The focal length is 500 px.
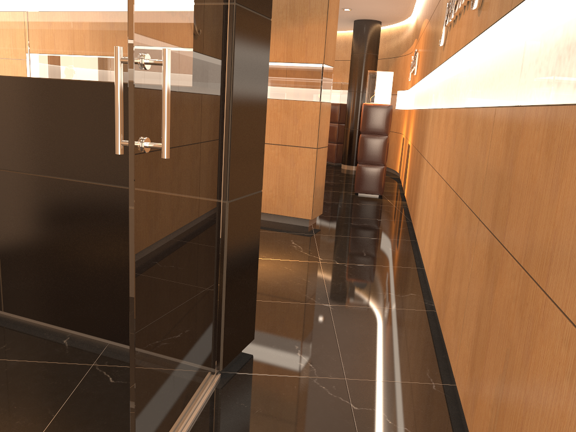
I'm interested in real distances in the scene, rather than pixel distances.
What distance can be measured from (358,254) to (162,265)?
11.1ft

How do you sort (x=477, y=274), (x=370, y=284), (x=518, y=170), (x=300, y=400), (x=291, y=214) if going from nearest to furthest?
(x=518, y=170) < (x=477, y=274) < (x=300, y=400) < (x=370, y=284) < (x=291, y=214)

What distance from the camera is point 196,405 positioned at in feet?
7.49

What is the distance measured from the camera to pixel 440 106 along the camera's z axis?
4.41 metres

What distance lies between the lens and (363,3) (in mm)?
9269

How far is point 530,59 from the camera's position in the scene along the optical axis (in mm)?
1785

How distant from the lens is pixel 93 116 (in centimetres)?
254

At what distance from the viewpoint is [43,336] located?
289 cm

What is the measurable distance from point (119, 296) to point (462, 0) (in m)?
2.86

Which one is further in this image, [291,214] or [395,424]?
[291,214]

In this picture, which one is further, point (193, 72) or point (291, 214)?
point (291, 214)

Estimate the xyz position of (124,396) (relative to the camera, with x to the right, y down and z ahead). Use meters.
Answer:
(-0.77, 0.86, 2.36)

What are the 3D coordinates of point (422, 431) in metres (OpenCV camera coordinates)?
(0.61, 0.97, 2.25)

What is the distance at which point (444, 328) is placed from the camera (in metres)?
2.96

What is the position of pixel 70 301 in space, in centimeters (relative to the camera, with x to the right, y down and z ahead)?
(-124, 48, 283)

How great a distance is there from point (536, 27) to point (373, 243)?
12.2 feet

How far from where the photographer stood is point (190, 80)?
1818mm

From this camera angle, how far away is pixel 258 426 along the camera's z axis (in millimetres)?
2209

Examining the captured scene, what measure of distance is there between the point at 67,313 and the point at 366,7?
8.57m

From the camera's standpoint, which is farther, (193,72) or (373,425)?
(373,425)

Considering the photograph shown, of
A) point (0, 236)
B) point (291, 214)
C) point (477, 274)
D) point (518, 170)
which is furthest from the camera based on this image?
point (291, 214)

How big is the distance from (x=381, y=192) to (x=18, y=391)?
6601 millimetres

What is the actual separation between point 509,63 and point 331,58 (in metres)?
3.76
